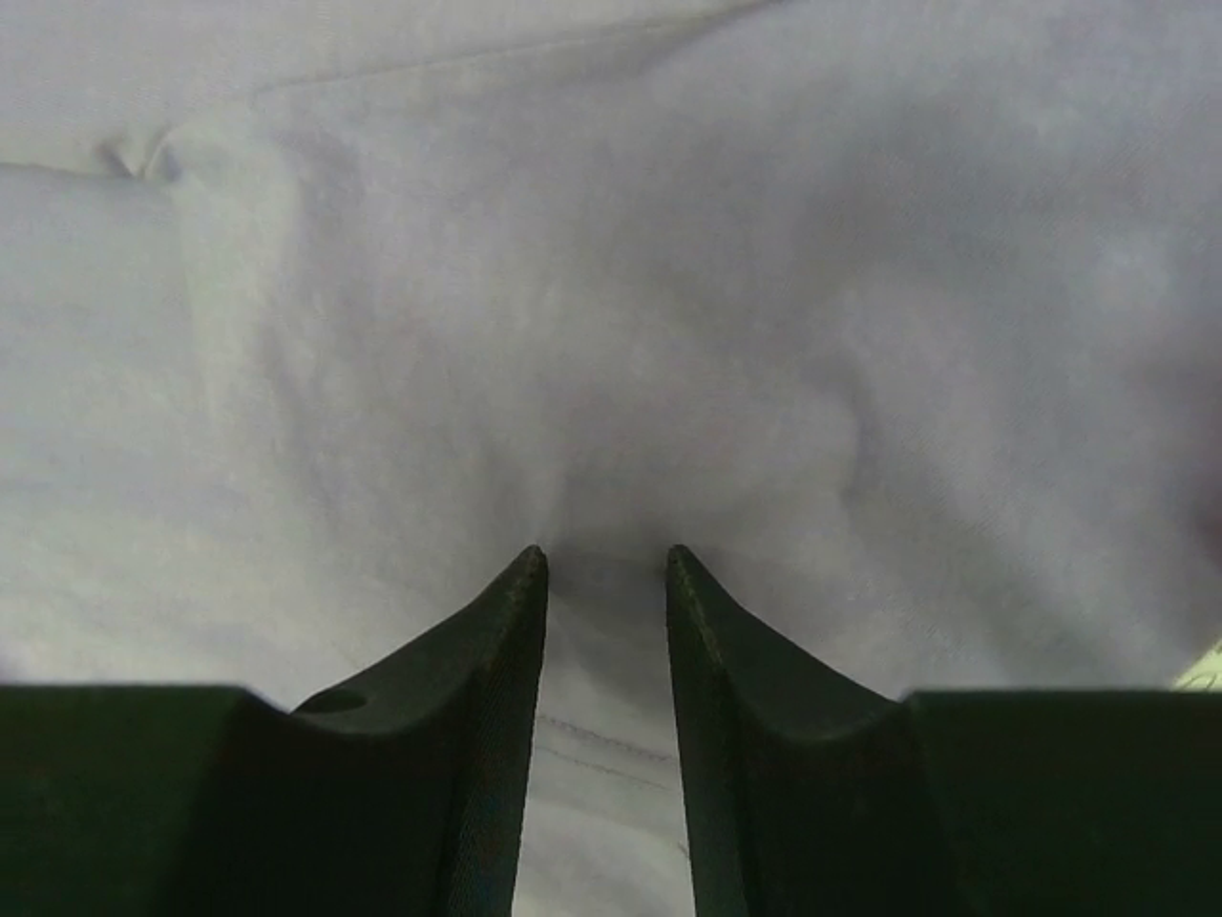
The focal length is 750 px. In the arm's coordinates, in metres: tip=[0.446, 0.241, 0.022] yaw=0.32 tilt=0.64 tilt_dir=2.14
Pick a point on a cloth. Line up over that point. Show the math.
Cloth: at (825, 295)
Where the gripper would land: (610, 552)
Error right in the picture ≈ 0.039 m
Error up in the picture ≈ 0.051 m
Picture right, in the arm's axes = (cos(yaw), sin(yaw)) = (cos(0.32), sin(0.32)) = (0.949, 0.315)
Picture up, in the arm's axes = (-sin(yaw), cos(yaw)) = (-0.315, 0.949)
Move = error right × picture right + error up × picture up = 0.039 × (0.949, 0.315) + 0.051 × (-0.315, 0.949) = (0.021, 0.061) m
Target = tip + move = (0.446, 0.241) + (0.021, 0.061) = (0.467, 0.302) m
Length of the move = √(0.021² + 0.061²) = 0.065 m
Lined up already (within 0.02 m)? 0.065 ≥ 0.02, so no
